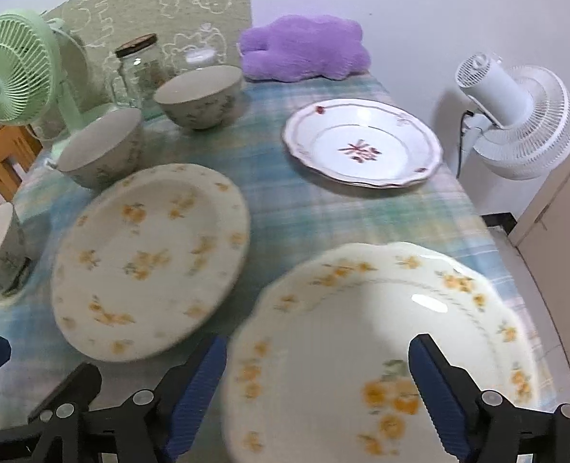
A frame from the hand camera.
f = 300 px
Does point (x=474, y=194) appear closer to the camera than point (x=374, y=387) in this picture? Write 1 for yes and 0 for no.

0

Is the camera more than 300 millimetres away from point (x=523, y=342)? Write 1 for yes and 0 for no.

0

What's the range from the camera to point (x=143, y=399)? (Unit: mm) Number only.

69

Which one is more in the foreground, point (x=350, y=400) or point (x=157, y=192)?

point (x=350, y=400)

